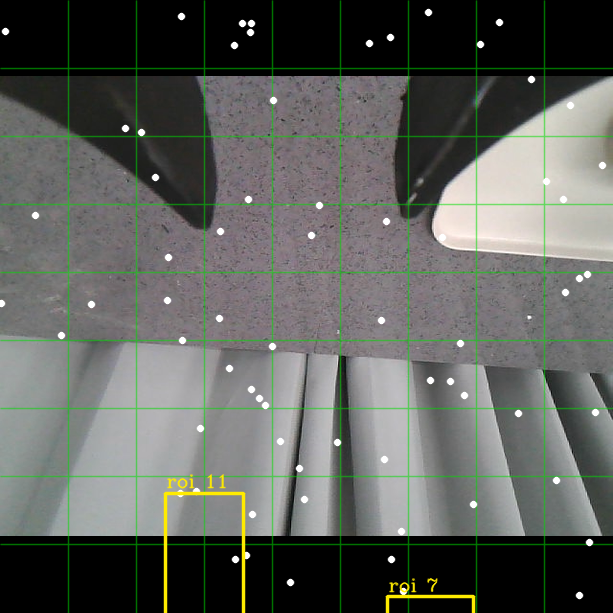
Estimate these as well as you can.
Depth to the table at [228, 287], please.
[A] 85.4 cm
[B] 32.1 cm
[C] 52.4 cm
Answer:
[C] 52.4 cm
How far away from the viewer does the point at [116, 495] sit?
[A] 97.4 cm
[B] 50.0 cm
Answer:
[B] 50.0 cm
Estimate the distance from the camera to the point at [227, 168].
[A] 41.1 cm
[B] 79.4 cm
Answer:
[A] 41.1 cm
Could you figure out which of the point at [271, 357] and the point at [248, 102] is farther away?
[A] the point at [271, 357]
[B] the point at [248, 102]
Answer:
[A] the point at [271, 357]
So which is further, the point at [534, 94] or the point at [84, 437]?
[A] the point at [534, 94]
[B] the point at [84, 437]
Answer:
[B] the point at [84, 437]
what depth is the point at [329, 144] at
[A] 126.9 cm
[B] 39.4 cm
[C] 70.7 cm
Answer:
[B] 39.4 cm
